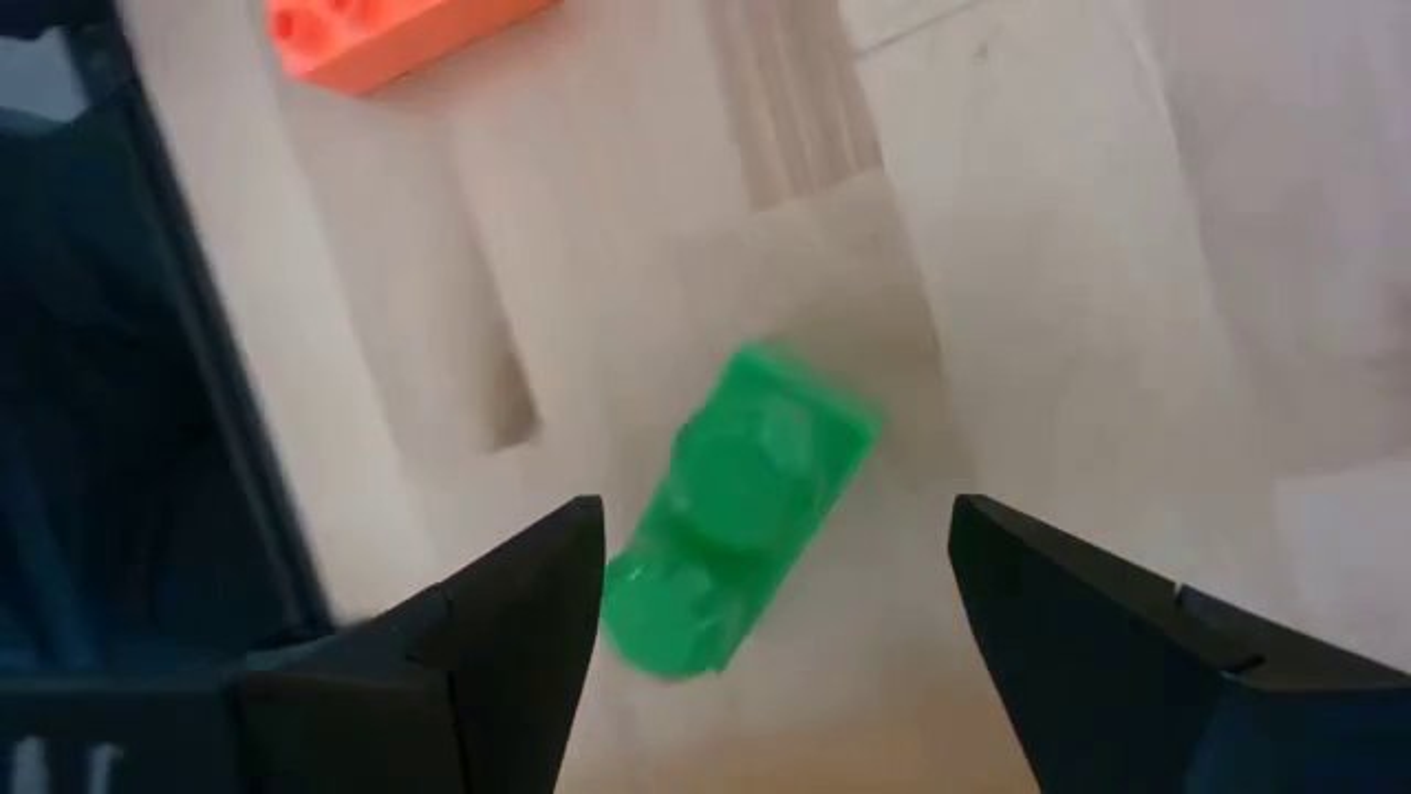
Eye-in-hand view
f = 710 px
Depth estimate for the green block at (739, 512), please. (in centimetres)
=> About 12.2 cm.
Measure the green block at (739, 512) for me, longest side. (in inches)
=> About 2.5 in.
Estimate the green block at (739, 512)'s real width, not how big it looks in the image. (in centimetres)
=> About 2.8 cm.
